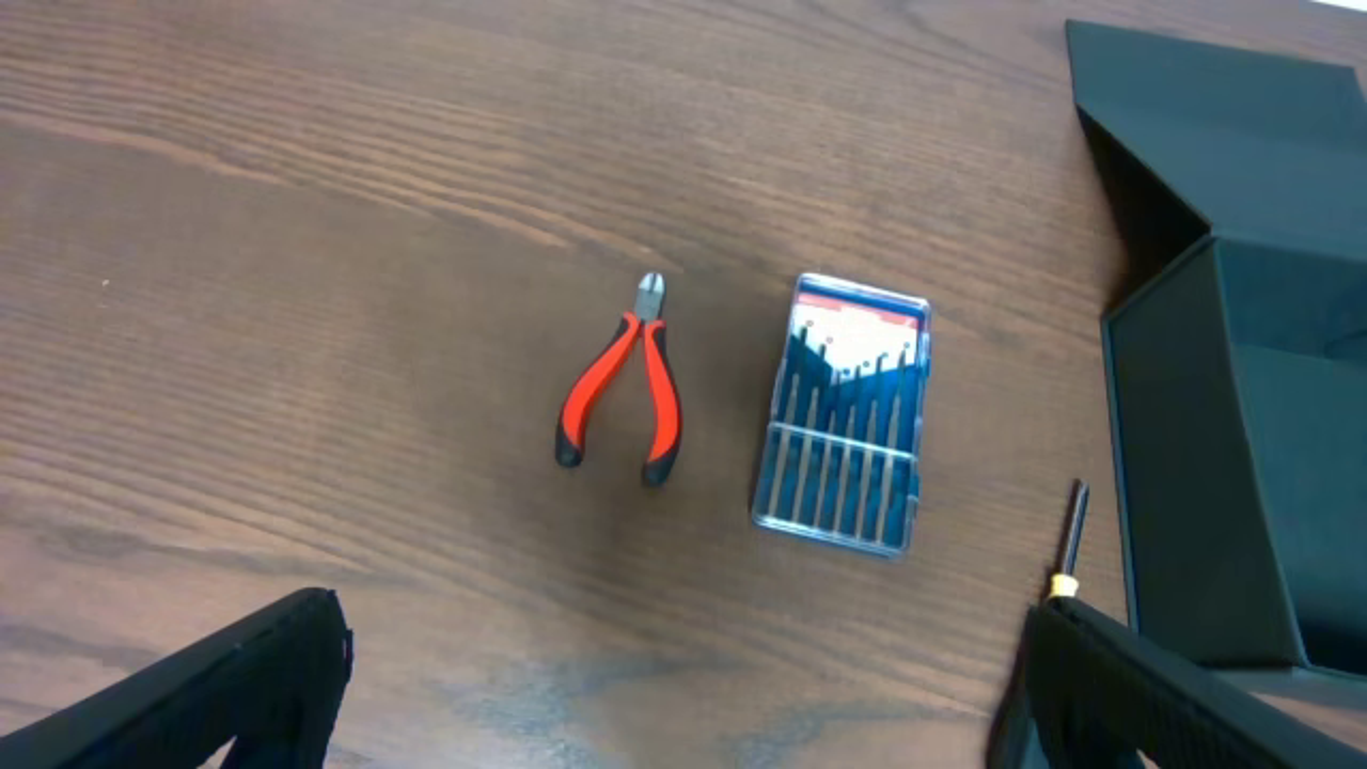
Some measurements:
Judging by the image, how wide do you think the bit case is (inches)? Answer in JSON.

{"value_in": 2.8}

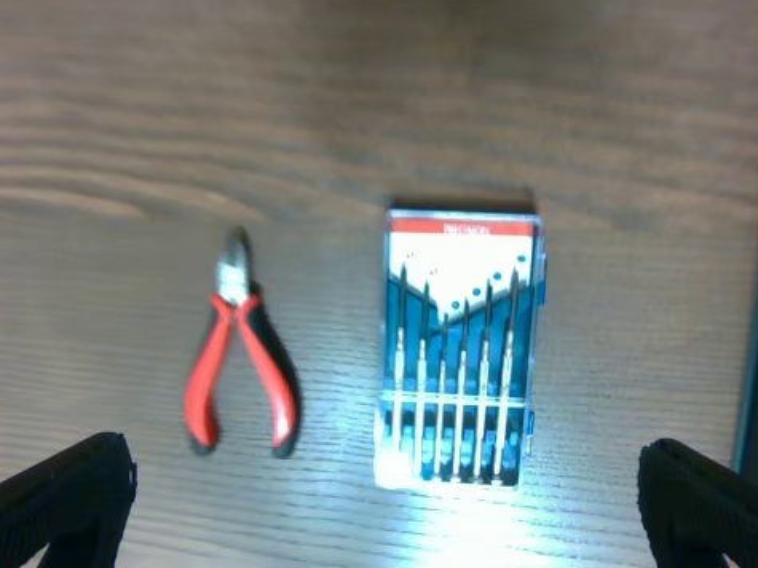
Judging by the image, how wide do you think the screwdriver case is (inches)? Answer in JSON.

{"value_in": 2.7}

